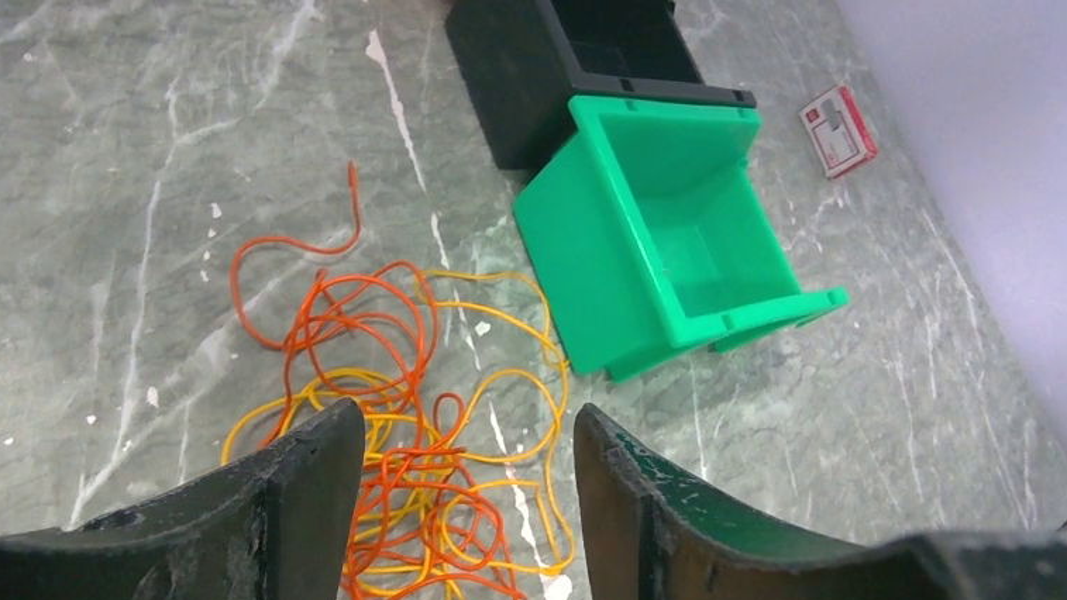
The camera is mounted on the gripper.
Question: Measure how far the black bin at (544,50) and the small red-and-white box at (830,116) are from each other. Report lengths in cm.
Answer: 36.6cm

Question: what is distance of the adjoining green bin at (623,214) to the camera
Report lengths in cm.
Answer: 25.5cm

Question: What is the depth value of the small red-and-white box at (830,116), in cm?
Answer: 52.0cm

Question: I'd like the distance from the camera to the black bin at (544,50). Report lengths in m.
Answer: 0.278m

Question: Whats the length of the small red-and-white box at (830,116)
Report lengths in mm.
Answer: 69mm

